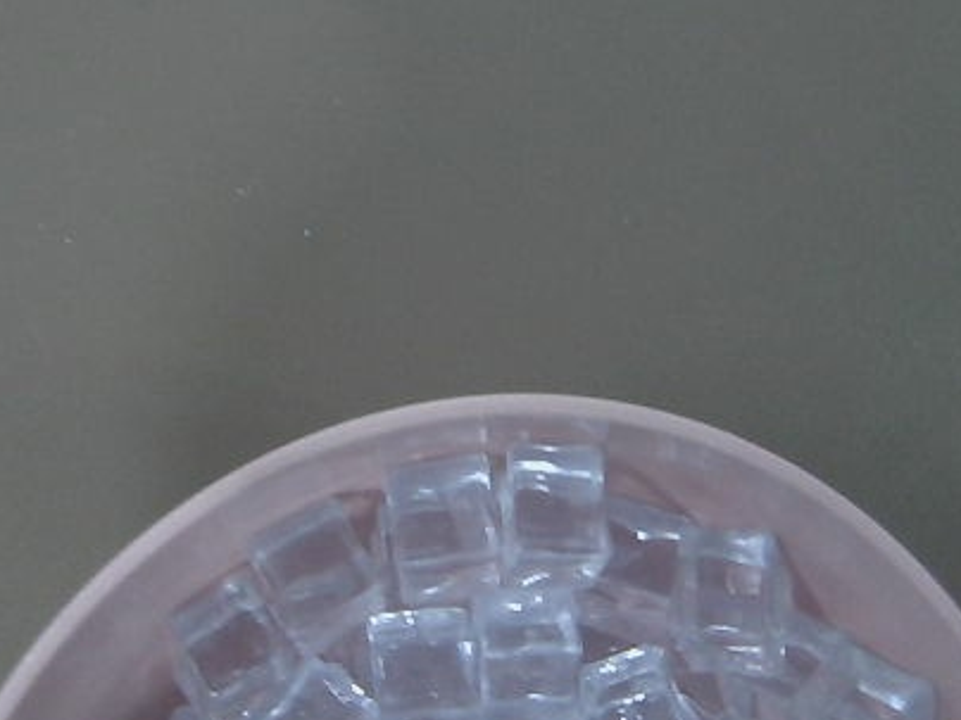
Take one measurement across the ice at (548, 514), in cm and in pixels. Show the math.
Actual size ~ 2.0 cm
Opposite edges: (503, 514), (603, 514)
Size in the image = 603 - 503 = 100 px
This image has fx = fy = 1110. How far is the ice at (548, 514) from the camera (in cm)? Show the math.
Distance from the camera = focal length * actual size / size in the image = 1110 * 2.0 / 100 = 22.2 cm
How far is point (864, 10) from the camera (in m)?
0.312
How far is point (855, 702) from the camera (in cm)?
22.0
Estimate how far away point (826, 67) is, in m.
0.309
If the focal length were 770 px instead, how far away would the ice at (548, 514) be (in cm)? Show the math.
Distance from the camera = focal length * actual size / size in the image = 770 * 2.0 / 100 = 15.4 cm
